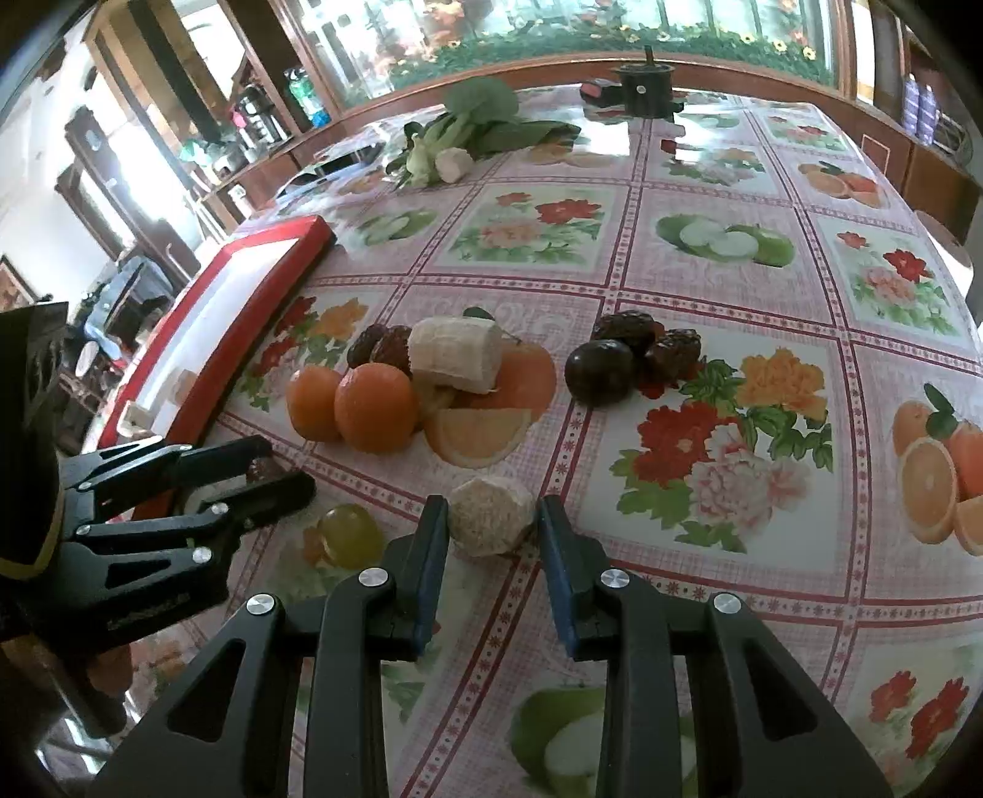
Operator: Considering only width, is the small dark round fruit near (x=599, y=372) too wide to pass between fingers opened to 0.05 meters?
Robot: Nope.
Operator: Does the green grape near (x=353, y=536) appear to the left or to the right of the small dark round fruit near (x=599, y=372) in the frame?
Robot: left
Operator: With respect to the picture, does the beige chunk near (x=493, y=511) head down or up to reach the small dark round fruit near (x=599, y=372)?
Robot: up
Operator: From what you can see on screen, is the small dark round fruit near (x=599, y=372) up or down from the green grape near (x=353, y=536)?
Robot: up
